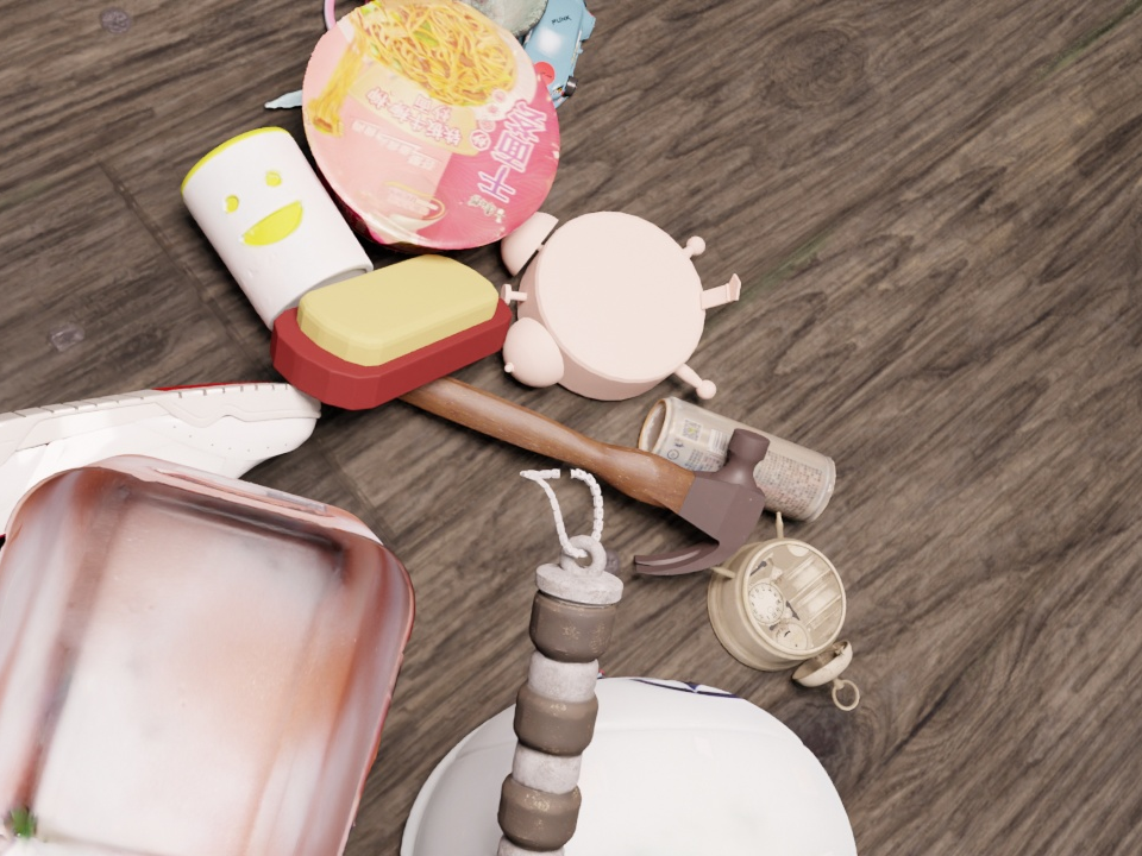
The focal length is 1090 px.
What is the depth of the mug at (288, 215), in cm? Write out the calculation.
Opposite edges: (221, 143), (313, 289)
Actual span across the view ≈ 11.3 cm
Apparent span = √((313 - 221)² + (289 - 143)²) = 173 px
Distance = focal length × actual span / apparent span = 1090 × 11.3 / 173 = 71.2 cm
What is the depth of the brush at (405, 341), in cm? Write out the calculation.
Opposite edges: (280, 375), (491, 282)
Actual span across the view ≈ 14.7 cm
Apparent span = √((491 - 280)² + (375 - 282)²) = 231 px
Distance = focal length × actual span / apparent span = 1090 × 14.7 / 231 = 69.4 cm
